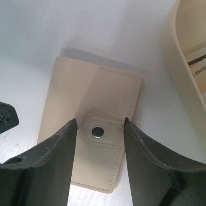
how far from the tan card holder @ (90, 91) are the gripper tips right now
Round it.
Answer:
0.03 meters.
